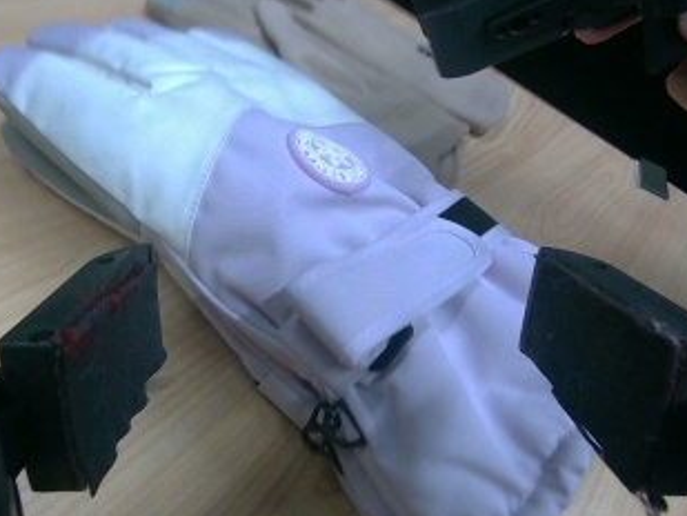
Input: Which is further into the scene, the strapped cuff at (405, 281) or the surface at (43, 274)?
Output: the surface at (43, 274)
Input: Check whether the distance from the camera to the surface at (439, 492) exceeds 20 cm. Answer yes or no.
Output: no
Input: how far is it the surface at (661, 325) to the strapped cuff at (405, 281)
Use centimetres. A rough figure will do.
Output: roughly 6 cm
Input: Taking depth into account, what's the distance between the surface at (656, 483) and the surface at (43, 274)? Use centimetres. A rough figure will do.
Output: roughly 19 cm
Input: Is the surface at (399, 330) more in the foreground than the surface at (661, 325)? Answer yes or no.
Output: no
